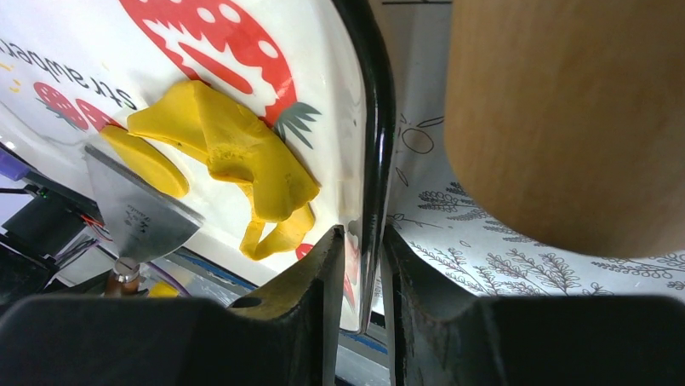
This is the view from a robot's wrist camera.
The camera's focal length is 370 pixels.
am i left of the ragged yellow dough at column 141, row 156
No

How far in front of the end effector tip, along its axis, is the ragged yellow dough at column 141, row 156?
About 5.2 cm.

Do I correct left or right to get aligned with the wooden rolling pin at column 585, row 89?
From what I can see, right.

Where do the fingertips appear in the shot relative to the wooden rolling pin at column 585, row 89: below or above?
In the shot, the fingertips are below the wooden rolling pin at column 585, row 89.

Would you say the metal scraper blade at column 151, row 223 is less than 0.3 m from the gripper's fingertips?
Yes

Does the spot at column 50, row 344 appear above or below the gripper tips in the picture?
The spot at column 50, row 344 appears below the gripper tips in the picture.

